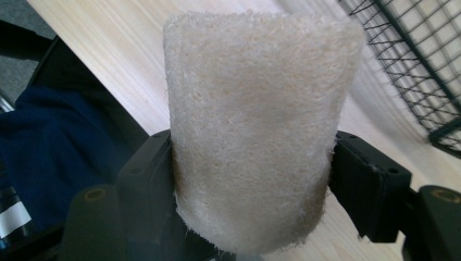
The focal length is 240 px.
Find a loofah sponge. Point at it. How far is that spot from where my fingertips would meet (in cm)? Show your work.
Where the fingertips would meet: pixel (248, 148), depth ≈ 11.2 cm
Loofah sponge: pixel (261, 67), depth ≈ 5.8 cm
Ahead = object depth - fingertip depth = 5.8 - 11.2 = -5.4 cm
Right of the fingertips ≈ -0.1 cm
Down from the fingertips ≈ -2.4 cm
Straight-line distance = √(ahead² + right² + down²) = √((-5.4)² + (-0.1)² + (-2.4)²) = 5.9 cm
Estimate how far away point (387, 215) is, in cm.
6.9
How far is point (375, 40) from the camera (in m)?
0.18
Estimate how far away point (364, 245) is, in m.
0.23
